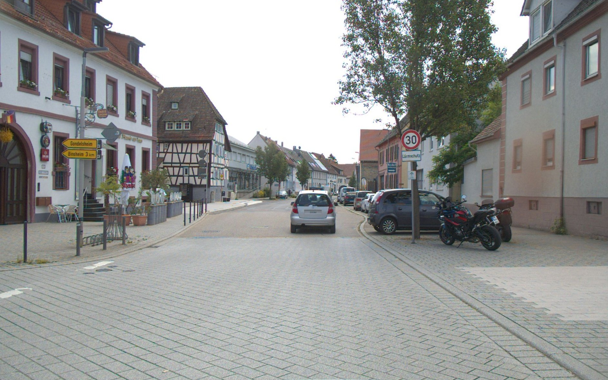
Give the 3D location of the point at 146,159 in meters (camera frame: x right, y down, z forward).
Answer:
(-9.98, -1.84, 33.08)

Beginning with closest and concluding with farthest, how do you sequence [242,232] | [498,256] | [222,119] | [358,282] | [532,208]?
[358,282], [498,256], [242,232], [532,208], [222,119]

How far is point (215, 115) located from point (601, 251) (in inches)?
1925

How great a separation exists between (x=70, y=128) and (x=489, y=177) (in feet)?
69.3

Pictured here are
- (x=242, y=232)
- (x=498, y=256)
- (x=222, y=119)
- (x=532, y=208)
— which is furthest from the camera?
(x=222, y=119)

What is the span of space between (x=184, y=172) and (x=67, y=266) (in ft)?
155

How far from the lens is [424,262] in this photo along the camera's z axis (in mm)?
11190

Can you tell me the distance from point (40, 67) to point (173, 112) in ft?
122

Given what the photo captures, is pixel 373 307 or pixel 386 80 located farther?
pixel 386 80

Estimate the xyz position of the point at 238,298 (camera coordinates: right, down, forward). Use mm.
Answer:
(-948, 1495, 7518)

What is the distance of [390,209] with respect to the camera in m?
19.1

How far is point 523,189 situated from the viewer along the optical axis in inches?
895

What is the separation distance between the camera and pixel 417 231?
20140 mm

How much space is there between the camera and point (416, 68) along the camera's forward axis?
16.0m

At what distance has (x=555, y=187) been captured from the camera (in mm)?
19678

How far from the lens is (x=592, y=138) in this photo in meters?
17.2

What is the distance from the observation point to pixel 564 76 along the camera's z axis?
62.2 ft

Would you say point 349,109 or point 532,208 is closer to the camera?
point 349,109

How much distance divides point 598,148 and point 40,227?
20.1 m

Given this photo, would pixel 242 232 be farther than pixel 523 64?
No

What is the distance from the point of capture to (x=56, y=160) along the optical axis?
2371 centimetres

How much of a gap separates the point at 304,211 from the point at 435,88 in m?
6.75

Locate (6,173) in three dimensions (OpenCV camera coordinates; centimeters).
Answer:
(-1175, -61, 2070)
